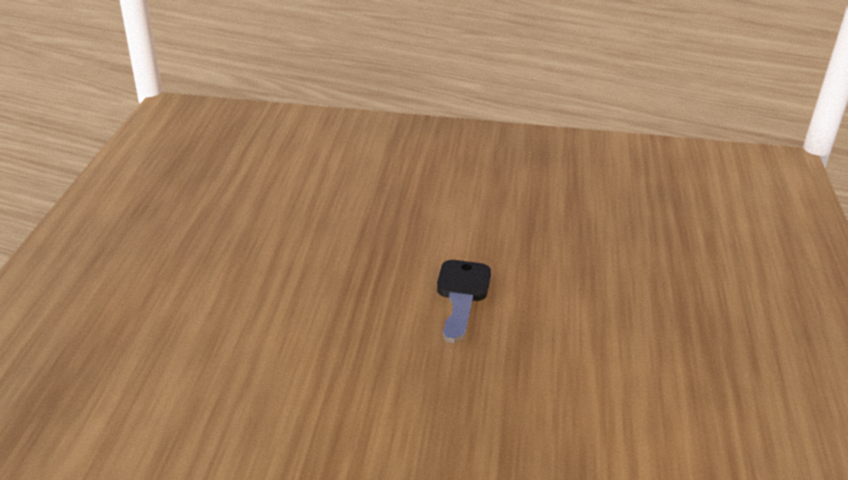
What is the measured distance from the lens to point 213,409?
0.269m

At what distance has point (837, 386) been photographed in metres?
0.283

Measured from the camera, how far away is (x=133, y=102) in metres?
2.686

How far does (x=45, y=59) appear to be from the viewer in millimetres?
2908

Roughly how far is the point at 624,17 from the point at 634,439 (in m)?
3.226

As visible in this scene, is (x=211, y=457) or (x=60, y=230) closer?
(x=211, y=457)

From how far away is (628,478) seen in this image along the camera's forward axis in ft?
0.826

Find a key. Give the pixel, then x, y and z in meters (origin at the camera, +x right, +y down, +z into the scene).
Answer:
(461, 293), at (0.013, 0.019, 0.311)

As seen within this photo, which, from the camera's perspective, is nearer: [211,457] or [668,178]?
[211,457]

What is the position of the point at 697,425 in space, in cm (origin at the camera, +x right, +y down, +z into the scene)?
(8.2, 5.6, 26.8)

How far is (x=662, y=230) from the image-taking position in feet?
1.145

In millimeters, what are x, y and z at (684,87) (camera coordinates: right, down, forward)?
(829, -485, 2845)

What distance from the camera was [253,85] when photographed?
2.792m

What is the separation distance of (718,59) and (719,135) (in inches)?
21.03

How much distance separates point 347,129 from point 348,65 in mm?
2575

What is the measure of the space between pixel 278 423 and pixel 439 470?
50mm

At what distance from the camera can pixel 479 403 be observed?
274mm

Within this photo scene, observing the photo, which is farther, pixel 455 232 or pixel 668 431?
pixel 455 232
